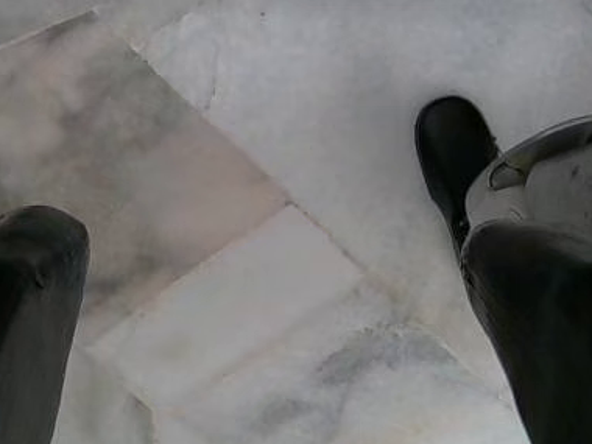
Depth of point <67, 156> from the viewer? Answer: Approx. 67.4 centimetres
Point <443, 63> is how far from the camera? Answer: Approx. 61.2 centimetres
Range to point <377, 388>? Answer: Approx. 69.5 centimetres
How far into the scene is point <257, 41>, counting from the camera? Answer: Approx. 62.1 centimetres
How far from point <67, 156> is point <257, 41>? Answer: Approx. 24.6 centimetres
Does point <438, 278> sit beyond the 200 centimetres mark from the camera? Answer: No
